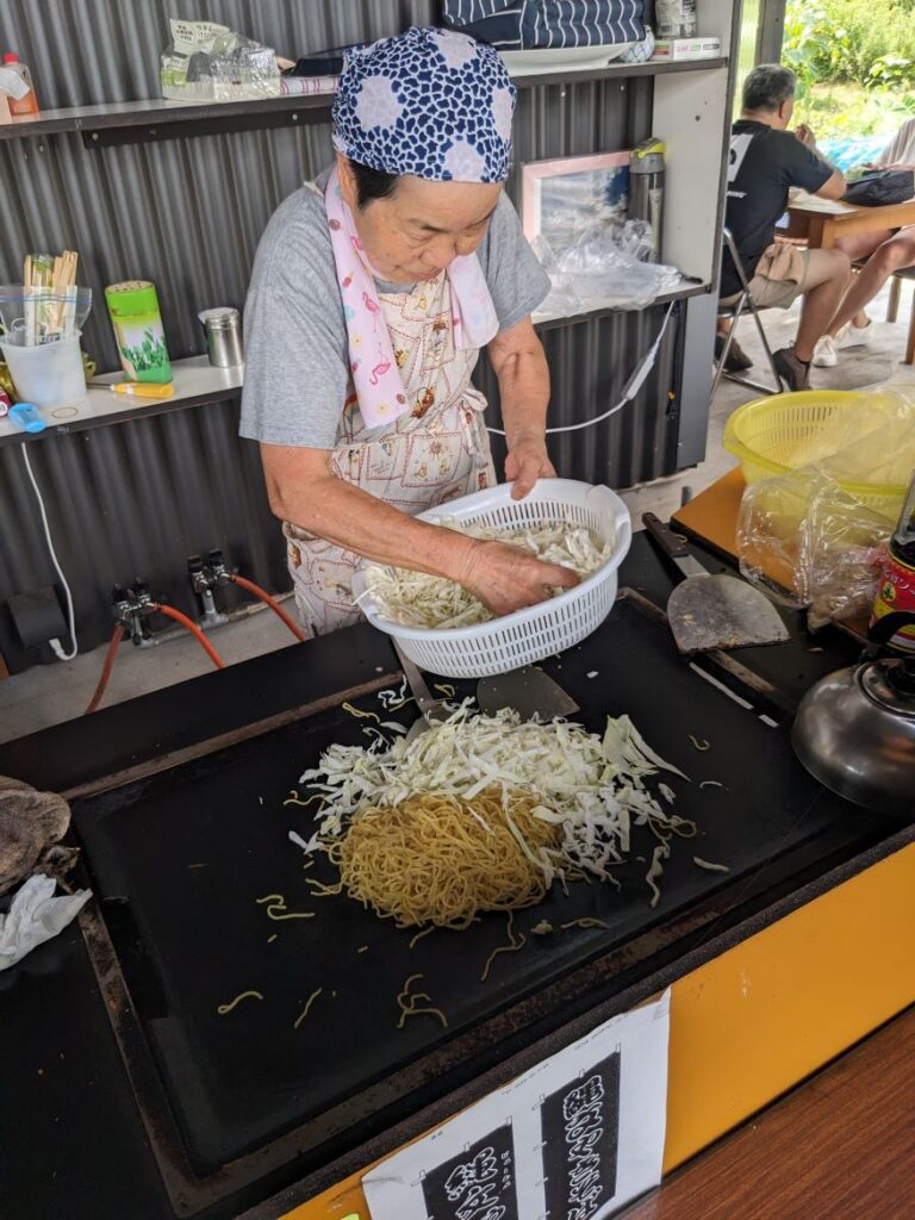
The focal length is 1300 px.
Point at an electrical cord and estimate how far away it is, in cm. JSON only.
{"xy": [56, 566], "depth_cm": 289.0}
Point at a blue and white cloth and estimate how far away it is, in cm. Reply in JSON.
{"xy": [425, 107], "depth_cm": 141.4}
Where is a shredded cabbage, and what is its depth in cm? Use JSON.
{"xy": [509, 763], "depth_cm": 142.8}
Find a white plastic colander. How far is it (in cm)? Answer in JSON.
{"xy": [534, 620], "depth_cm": 151.2}
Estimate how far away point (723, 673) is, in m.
1.578
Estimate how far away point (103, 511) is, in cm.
290.4
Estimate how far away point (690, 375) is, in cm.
362.4
